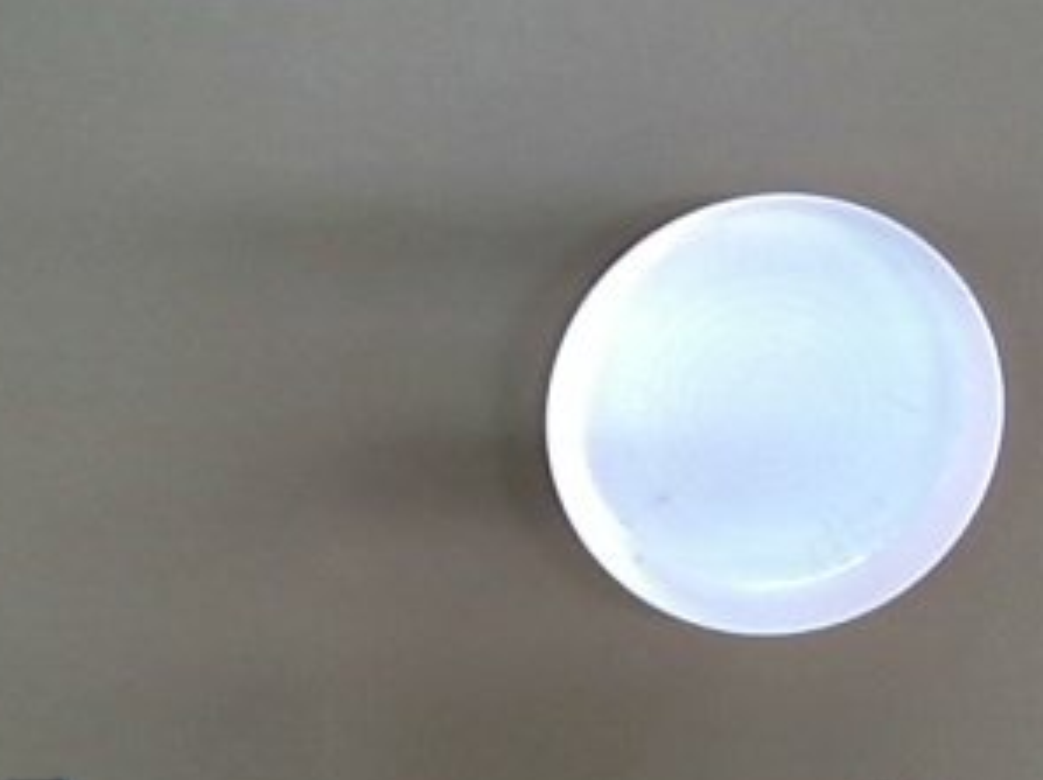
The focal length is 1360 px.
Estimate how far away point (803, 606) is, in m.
0.571
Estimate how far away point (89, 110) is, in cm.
53.1
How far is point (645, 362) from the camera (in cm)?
55.3
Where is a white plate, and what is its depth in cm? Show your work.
Pixel: (778, 396)
Endpoints: (614, 575), (935, 253)
Span in pixels = sqrt((935 - 614)**2 + (575 - 253)**2) = 455 px
Actual span ~ 18.5 cm
Depth = focal length * actual span / span in pixels = 1360 * 18.5 / 455 = 55.3 cm
